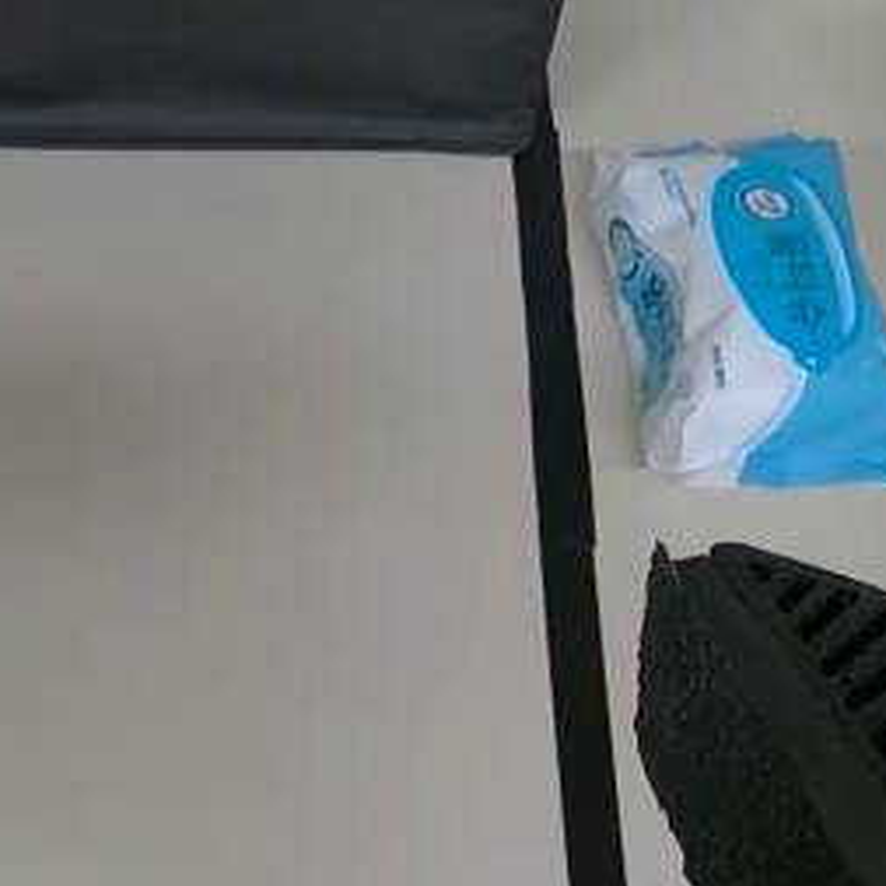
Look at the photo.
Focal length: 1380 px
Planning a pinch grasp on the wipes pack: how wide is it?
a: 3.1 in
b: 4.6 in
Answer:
a
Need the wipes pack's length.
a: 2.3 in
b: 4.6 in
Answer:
b
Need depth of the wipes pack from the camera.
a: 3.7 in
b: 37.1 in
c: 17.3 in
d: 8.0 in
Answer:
c
